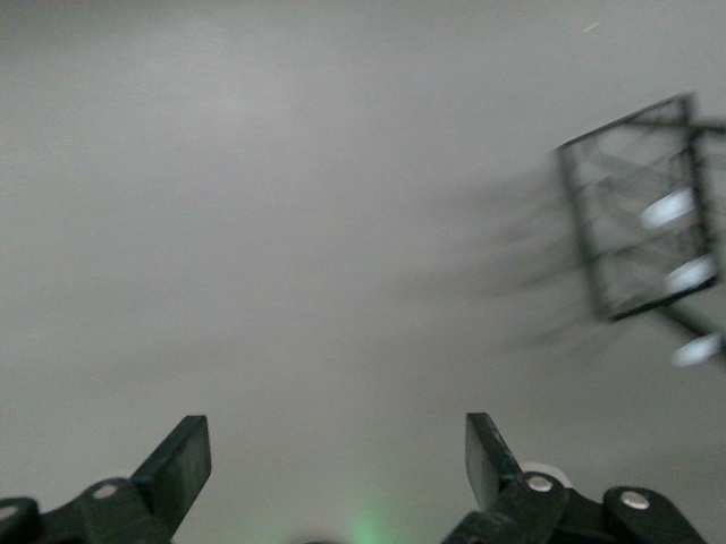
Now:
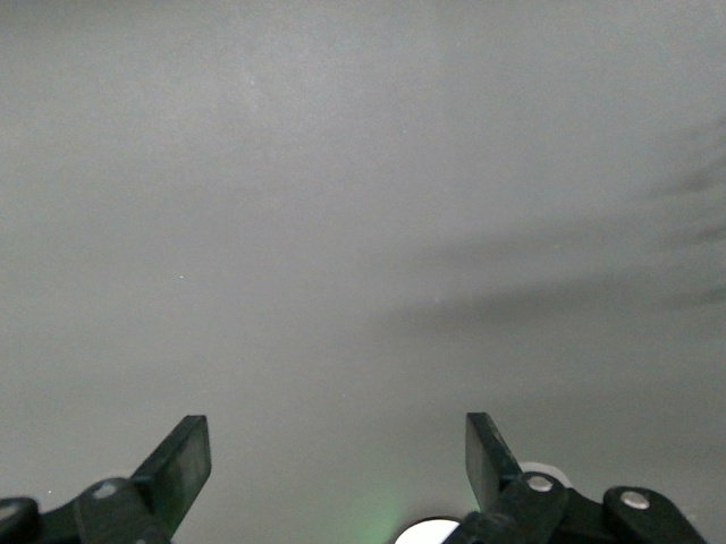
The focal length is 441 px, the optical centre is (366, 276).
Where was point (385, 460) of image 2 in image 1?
[250, 494]
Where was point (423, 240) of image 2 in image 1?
[252, 296]
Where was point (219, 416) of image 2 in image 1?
[88, 459]
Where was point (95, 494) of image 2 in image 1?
on the gripper
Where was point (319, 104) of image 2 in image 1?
[130, 171]
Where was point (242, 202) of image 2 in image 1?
[73, 264]
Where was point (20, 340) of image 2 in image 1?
out of view
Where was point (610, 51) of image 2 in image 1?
[408, 111]
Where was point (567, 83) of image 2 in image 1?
[370, 143]
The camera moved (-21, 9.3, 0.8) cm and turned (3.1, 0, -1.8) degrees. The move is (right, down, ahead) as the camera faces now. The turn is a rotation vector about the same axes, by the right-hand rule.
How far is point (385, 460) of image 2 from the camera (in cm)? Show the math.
In image 1: (250, 494)
Lens distortion: small
With the camera's turn undone = (250, 494) rotated by (-3.1, 0, 1.8) degrees = (239, 521)
Shift in x = 239 - 385 = -146 px
Pixels from centre = 239 - 366 = -127 px
Depth = (focal length * move right - pixels from centre * move ahead) / shift = (441 * (-21) - (-127) * 0.8) / (-146) = (-9261 - (-101.6)) / (-146) = -9159.4 / (-146) = 62.7 cm
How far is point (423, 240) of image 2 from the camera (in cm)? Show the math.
In image 1: (252, 296)
Lens distortion: small
With the camera's turn undone = (252, 296) rotated by (-3.1, 0, 1.8) degrees = (251, 316)
Shift in x = 251 - 423 = -172 px
Pixels from centre = 251 - 366 = -115 px
Depth = (focal length * move right - pixels from centre * move ahead) / shift = (441 * (-21) - (-115) * 0.8) / (-172) = (-9261 - (-92)) / (-172) = -9169 / (-172) = 53.3 cm
